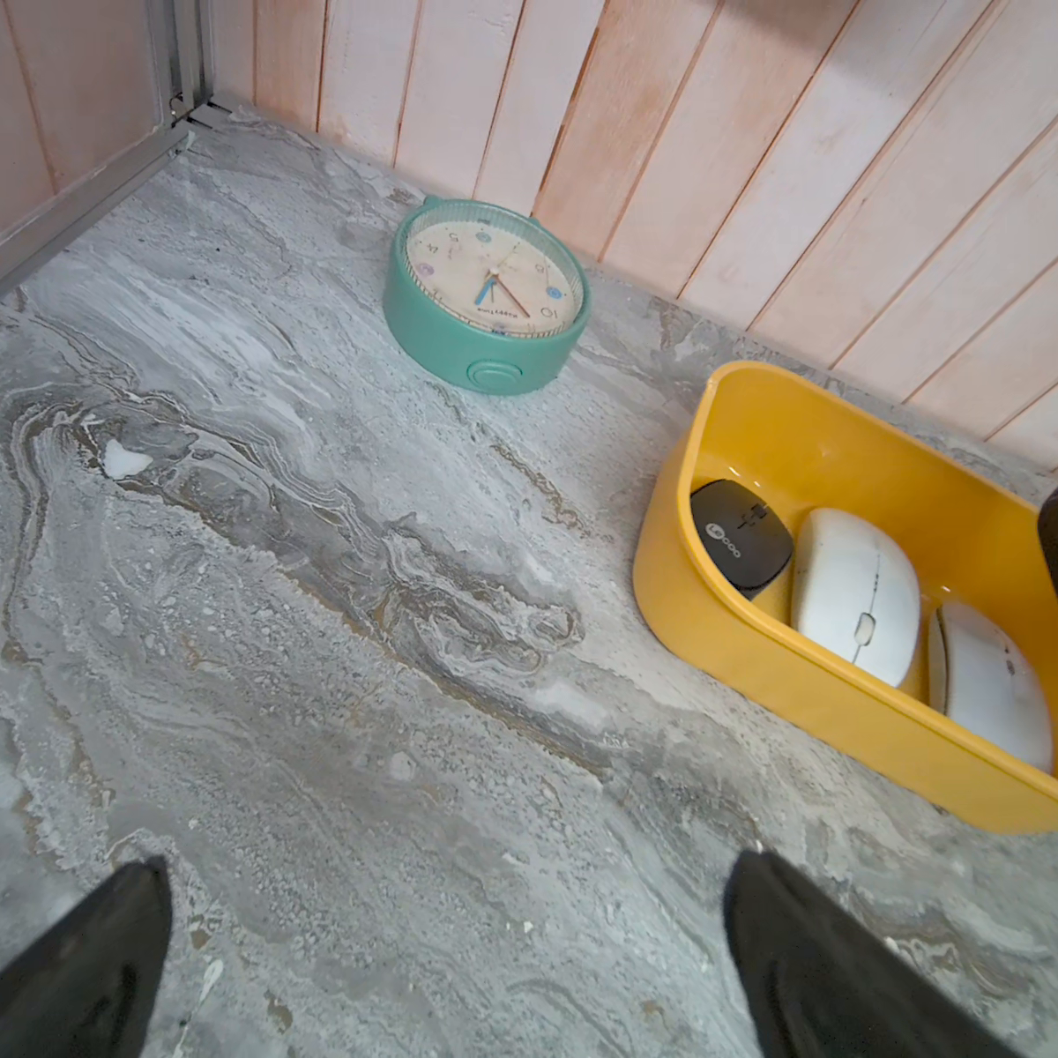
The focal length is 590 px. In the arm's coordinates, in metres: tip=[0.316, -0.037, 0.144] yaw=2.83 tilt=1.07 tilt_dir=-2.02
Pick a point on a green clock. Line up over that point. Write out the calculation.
Green clock: pixel (484, 299)
Where the gripper would land: (353, 922)
Gap right in the picture: about 0.045 m
Gap up in the picture: about 0.287 m
Picture right, in the arm's axes = (cos(yaw), sin(yaw)) = (cos(2.83), sin(2.83)) = (-0.952, 0.307)
Picture up, in the arm's axes = (-sin(yaw), cos(yaw)) = (-0.307, -0.952)
Move = gap right * picture right + gap up * picture up = 0.045 * (-0.952, 0.307) + 0.287 * (-0.307, -0.952) = (-0.131, -0.259) m
New position = tip + move = (0.316, -0.037) + (-0.131, -0.259) = (0.185, -0.296) m
Length of the move = sqrt((-0.131)^2 + (-0.259)^2) = 0.290 m
Lined up before moving (within 0.02 m)? 0.290 >= 0.02, so no
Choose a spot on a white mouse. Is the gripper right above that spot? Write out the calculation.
White mouse: pixel (854, 578)
Where the gripper would land: (353, 922)
Gap right in the picture: about 0.229 m
Gap up in the picture: about 0.136 m
Picture right, in the arm's axes = (cos(yaw), sin(yaw)) = (cos(2.83), sin(2.83)) = (-0.952, 0.307)
Picture up, in the arm's axes = (-sin(yaw), cos(yaw)) = (-0.307, -0.952)
Move = gap right * picture right + gap up * picture up = 0.229 * (-0.952, 0.307) + 0.136 * (-0.307, -0.952) = (-0.260, -0.059) m
New position = tip + move = (0.316, -0.037) + (-0.260, -0.059) = (0.056, -0.096) m
Length of the move = sqrt((-0.260)^2 + (-0.059)^2) = 0.267 m
Lined up (within 0.02 m)? 0.267 >= 0.02, so no
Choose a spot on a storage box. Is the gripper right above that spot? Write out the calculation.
Storage box: pixel (778, 435)
Where the gripper would land: (353, 922)
Gap right in the picture: about 0.215 m
Gap up in the picture: about 0.222 m
Picture right, in the arm's axes = (cos(yaw), sin(yaw)) = (cos(2.83), sin(2.83)) = (-0.952, 0.307)
Picture up, in the arm's axes = (-sin(yaw), cos(yaw)) = (-0.307, -0.952)
Move = gap right * picture right + gap up * picture up = 0.215 * (-0.952, 0.307) + 0.222 * (-0.307, -0.952) = (-0.273, -0.145) m
New position = tip + move = (0.316, -0.037) + (-0.273, -0.145) = (0.043, -0.182) m
Length of the move = sqrt((-0.273)^2 + (-0.145)^2) = 0.309 m
Lined up (within 0.02 m)? 0.309 >= 0.02, so no
